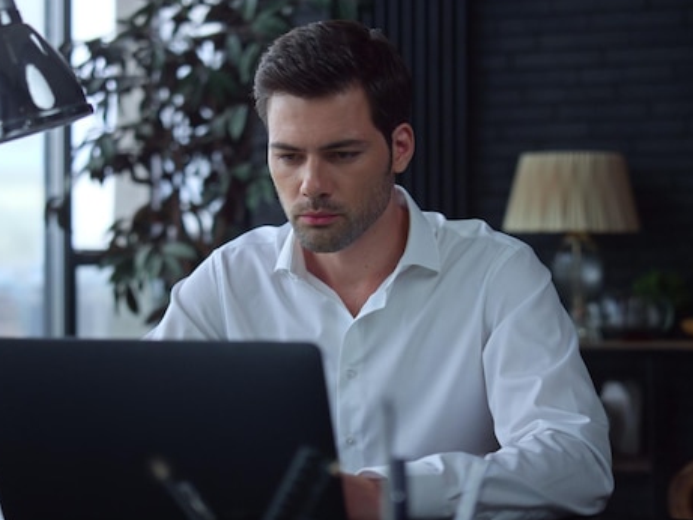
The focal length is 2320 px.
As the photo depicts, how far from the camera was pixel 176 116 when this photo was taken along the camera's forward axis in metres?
8.29

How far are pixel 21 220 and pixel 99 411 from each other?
6.35 meters

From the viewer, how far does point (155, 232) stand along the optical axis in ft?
26.6

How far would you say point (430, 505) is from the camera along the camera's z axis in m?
2.62

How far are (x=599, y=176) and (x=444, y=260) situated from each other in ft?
13.7

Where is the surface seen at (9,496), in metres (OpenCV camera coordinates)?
(-0.32, 0.23, 2.24)

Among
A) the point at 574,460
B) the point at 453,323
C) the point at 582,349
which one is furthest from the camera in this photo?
the point at 582,349

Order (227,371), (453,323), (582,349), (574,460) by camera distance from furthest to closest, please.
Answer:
1. (582,349)
2. (453,323)
3. (574,460)
4. (227,371)

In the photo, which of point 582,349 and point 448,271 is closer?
point 448,271

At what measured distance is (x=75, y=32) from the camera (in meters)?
8.68

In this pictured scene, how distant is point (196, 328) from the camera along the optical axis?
3681 mm

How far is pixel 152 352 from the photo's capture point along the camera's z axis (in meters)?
1.99

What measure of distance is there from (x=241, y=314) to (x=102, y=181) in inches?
169

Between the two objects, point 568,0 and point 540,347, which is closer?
point 540,347

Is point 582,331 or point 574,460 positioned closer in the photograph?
point 574,460

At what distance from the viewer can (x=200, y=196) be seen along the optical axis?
322 inches

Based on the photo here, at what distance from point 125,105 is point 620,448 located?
7.92ft

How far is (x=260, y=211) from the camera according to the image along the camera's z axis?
28.9 feet

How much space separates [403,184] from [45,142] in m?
1.33

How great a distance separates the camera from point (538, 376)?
321 centimetres

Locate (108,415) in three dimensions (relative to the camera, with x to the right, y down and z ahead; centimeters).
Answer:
(-21, 14, 202)

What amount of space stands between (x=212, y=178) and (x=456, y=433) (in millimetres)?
4828

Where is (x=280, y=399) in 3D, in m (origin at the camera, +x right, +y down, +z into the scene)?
(-0.05, 0.11, 1.90)
